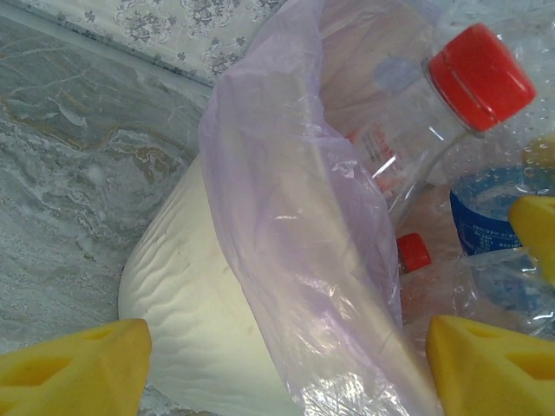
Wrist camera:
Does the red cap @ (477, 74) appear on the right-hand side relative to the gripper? yes
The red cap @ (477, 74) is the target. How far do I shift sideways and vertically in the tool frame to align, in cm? right by 5.4 cm, up by 6.5 cm
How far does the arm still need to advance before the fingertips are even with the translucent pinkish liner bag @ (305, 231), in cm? 0.7 cm
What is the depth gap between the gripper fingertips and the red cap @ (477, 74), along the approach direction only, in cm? 3.5 cm
